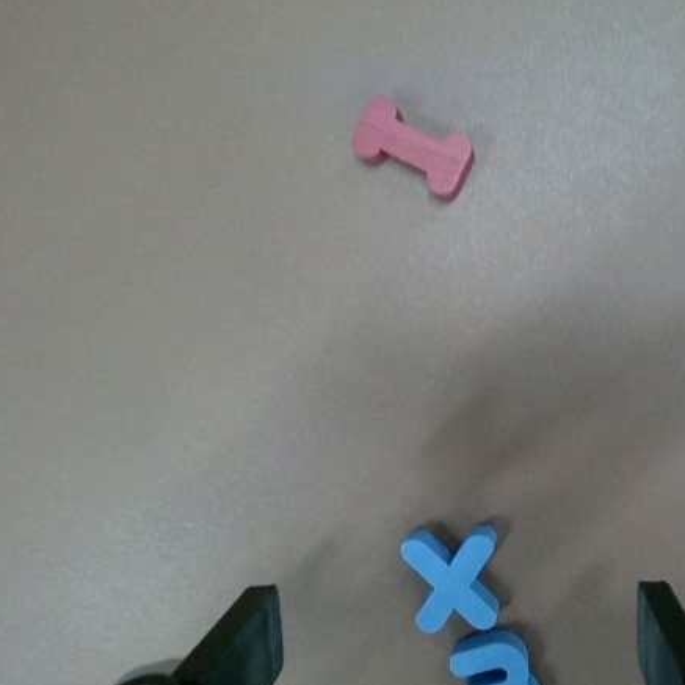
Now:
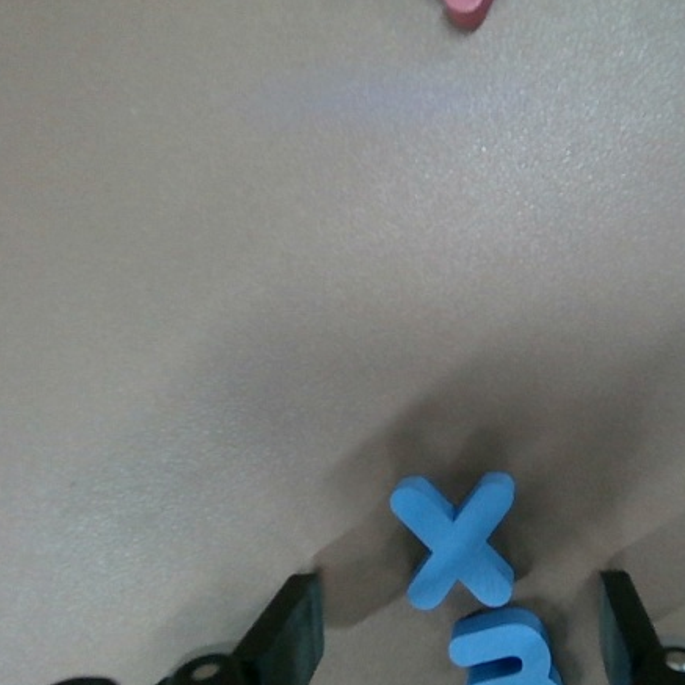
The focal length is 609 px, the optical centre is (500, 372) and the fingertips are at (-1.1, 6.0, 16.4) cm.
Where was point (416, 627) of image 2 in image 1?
[424, 646]
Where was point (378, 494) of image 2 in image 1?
[391, 543]
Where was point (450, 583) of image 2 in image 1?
[449, 612]
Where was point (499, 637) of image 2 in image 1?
[488, 653]
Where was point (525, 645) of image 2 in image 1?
[509, 659]
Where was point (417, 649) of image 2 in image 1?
[426, 663]
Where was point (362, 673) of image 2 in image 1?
[385, 683]
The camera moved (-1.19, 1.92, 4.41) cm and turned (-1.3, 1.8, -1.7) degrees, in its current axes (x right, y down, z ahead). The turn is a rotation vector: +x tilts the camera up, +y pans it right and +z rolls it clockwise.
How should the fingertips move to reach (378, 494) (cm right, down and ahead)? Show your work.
In image 1: (391, 543)
Lens distortion: small
Corrected for the turn = (391, 543) rotated by (1.3, -1.8, 1.7) degrees = (367, 526)
Disparity in y = 526 − 494 = 32 px
Pixels from centre = 526 − 372 = 154 px
Depth = (focal length × move down − pixels from centre × move ahead) / disparity = (609 × 1.92 − 154 × 4.41) / 32 = (1169.28 − 679.14) / 32 = 490.14 / 32 = 15.3 cm
Right of the camera = (x − centre x) × depth / focal length = (378 − 500) × 15.3 / 609 = -3.1 cm
Down from the camera = (y − centre y) × depth / focal length = (494 − 372) × 15.3 / 609 = 3.1 cm
Offset = (right, down, depth) − fingertips = (-3.1, 3.1, 15.3) − (-1.1, 6.0, 16.4) = (-2.0, -2.9, -1.1) cm
Would the fingertips close on that exact spot? no
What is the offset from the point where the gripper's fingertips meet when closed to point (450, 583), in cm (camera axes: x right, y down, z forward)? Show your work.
In image 1: (449, 612)
Lens distortion: small
Corrected for the turn = (449, 612) rotated by (1.3, -1.8, 1.7) degrees = (423, 595)
Disparity in x = 423 − 450 = -27 px
Pixels from centre = 423 − 500 = -77 px
Depth = (focal length × move right − pixels from centre × move ahead) / disparity = (609 × (-1.19) − (-77) × 4.41) / (-27) = (-724.71 − (-339.57)) / (-27) = -385.14 / (-27) = 14.3 cm
Right of the camera = (x − centre x) × depth / focal length = (450 − 500) × 14.3 / 609 = -1.2 cm
Down from the camera = (y − centre y) × depth / focal length = (583 − 372) × 14.3 / 609 = 5.0 cm
Offset = (right, down, depth) − fingertips = (-1.2, 5.0, 14.3) − (-1.1, 6.0, 16.4) = (-0.1, -1.0, -2.1) cm
Would the fingertips close on that exact spot? maybe
